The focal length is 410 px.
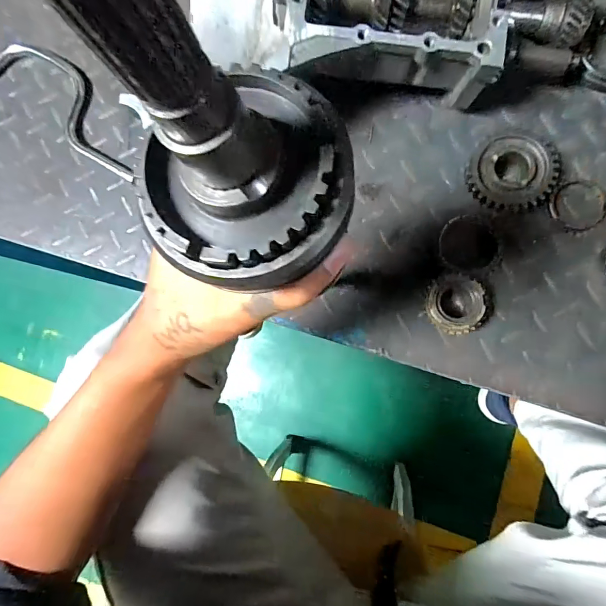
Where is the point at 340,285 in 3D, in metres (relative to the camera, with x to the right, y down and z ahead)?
(0.037, -0.017, 0.411)

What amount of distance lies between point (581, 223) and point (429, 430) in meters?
0.730

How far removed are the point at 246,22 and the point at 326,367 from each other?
79.8 cm

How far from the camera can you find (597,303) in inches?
15.00

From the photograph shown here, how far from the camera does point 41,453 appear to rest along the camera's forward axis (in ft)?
0.874

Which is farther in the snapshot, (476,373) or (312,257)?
(476,373)

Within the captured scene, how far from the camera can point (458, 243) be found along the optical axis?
396 mm

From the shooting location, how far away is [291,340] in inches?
43.02

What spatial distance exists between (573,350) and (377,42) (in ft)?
1.051

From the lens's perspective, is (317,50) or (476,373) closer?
(317,50)

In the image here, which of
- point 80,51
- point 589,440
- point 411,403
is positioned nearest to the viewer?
point 589,440

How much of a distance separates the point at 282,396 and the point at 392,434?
29.5 centimetres

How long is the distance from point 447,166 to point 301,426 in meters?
0.816

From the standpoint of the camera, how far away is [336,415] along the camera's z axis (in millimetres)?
1060

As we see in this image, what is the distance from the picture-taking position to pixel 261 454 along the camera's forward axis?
1061 mm

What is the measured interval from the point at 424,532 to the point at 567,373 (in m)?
0.523

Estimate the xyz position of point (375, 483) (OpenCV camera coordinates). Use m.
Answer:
(0.178, 0.442, 1.006)

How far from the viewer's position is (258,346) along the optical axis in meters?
1.093

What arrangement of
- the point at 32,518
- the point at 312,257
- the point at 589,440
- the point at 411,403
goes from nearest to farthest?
the point at 312,257, the point at 32,518, the point at 589,440, the point at 411,403

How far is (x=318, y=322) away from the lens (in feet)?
1.330

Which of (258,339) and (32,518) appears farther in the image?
(258,339)

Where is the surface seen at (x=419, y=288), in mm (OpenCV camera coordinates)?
(114, -14, 403)

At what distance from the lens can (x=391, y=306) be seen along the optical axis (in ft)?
1.334
